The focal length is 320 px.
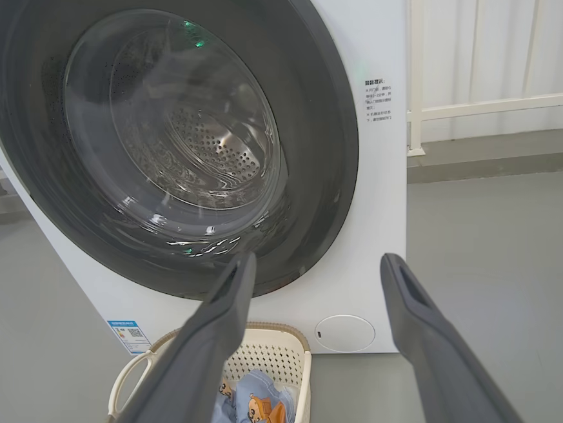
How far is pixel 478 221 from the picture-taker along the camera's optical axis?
0.874 m

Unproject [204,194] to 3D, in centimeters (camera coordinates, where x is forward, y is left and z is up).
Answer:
(50.0, 11.8, 2.6)

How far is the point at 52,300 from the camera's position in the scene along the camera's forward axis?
0.966 m

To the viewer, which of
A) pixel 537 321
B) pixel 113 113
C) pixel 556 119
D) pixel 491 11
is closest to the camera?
pixel 113 113

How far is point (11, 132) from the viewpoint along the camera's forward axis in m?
0.432

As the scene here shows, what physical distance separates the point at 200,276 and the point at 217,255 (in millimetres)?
45

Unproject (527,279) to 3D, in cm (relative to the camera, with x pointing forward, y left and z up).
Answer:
(66.2, -54.2, -15.0)

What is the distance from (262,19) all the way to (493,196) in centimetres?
96.9

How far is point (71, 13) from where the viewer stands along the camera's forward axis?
0.352m

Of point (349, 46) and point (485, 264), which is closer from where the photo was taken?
point (349, 46)

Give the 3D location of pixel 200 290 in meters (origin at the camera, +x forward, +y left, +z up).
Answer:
(0.496, 0.122, -0.119)

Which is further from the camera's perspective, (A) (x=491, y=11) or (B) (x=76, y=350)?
(A) (x=491, y=11)

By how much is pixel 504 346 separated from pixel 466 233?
363 millimetres

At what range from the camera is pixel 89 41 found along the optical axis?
15.01 inches

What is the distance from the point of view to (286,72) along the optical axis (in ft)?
1.042

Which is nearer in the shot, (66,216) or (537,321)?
(66,216)

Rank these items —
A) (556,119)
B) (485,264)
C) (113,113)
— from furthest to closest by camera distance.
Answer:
1. (556,119)
2. (485,264)
3. (113,113)

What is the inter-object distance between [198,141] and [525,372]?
642mm

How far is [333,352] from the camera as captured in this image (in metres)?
0.595

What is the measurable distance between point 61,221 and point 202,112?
26.5 cm

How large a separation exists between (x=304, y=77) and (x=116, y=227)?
1.166 ft

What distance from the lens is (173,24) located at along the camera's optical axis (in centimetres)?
35.5

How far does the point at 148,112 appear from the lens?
0.451 meters
